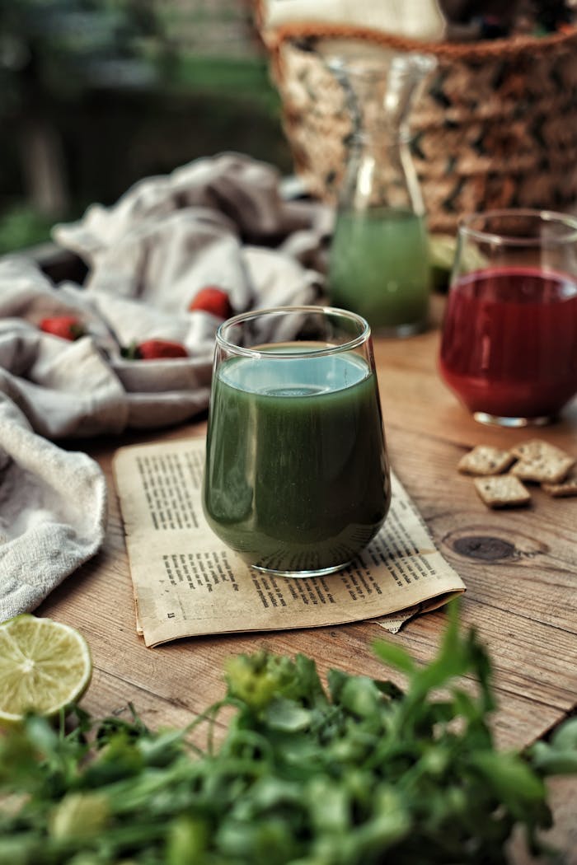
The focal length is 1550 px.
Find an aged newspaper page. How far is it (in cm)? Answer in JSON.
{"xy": [241, 591], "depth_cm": 69.5}
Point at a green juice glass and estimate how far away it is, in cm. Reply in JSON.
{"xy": [296, 441], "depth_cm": 67.4}
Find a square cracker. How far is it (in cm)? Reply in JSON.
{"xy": [485, 461], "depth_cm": 79.5}
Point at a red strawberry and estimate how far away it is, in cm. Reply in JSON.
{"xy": [154, 350], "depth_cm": 89.3}
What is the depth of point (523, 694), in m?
0.633
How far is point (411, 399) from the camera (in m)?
0.887
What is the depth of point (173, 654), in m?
0.662
